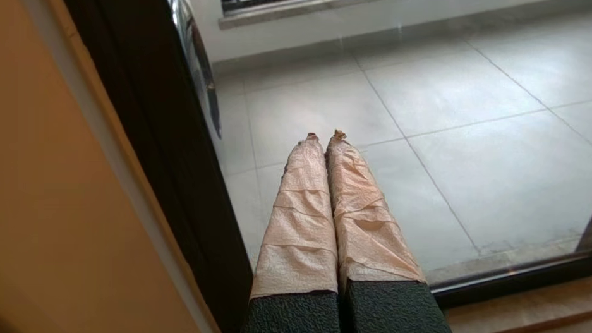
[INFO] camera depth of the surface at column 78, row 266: 57.1 cm.
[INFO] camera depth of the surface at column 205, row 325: 79.7 cm.
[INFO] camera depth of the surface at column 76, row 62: 45.6 cm.
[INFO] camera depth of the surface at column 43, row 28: 39.5 cm.
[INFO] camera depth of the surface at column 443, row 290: 105.3 cm.
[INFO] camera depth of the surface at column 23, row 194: 48.1 cm.
